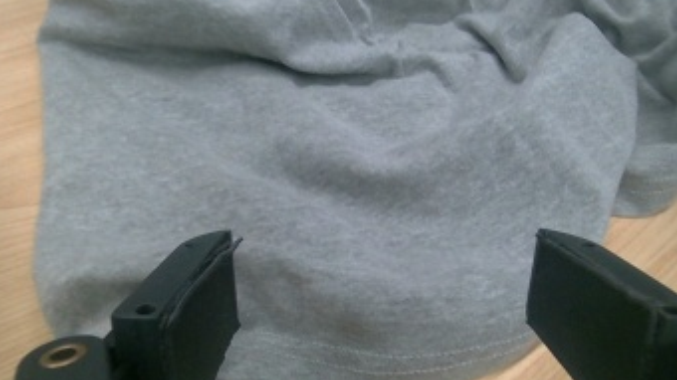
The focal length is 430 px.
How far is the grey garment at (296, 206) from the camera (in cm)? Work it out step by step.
True span ≈ 28.6 cm
Endpoints: (42, 206), (666, 206)
Apparent span = 666 - 42 = 624 px
Distance = focal length · true span / apparent span = 430 · 28.6 / 624 = 19.7 cm
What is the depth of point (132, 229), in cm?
17.9
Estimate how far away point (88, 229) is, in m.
0.180
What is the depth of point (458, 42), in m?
0.252
